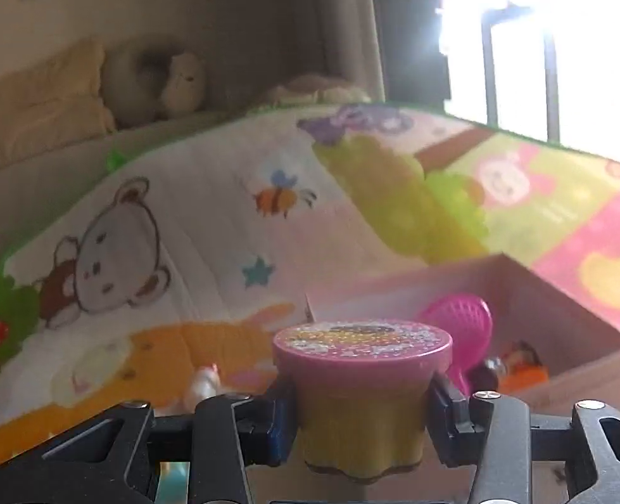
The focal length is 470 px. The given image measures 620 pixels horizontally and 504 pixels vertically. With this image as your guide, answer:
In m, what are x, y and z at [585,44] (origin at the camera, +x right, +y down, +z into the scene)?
(1.465, -1.150, 2.081)

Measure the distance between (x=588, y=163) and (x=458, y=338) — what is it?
1.238 ft

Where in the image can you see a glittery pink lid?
(363, 342)

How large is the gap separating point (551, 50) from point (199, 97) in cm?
223.1

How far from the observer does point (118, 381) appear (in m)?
0.436

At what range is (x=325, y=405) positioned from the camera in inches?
4.74

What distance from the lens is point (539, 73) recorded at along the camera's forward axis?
2604 millimetres

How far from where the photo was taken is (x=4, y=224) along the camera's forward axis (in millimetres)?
1090

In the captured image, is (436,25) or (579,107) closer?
(436,25)

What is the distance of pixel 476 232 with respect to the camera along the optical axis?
1.816ft

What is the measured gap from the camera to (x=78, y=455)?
7.8 cm

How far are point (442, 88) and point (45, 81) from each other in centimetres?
114.3

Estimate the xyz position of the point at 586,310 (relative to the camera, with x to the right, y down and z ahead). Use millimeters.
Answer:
(201, 43, 304)

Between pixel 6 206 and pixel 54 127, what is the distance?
247mm

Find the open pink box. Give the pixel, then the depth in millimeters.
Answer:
[579,323], 312 millimeters

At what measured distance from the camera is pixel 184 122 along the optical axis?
124.7cm

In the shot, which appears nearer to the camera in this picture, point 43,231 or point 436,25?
point 43,231

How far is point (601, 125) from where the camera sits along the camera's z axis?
2.184 meters

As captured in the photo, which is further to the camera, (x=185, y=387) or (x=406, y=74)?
(x=406, y=74)
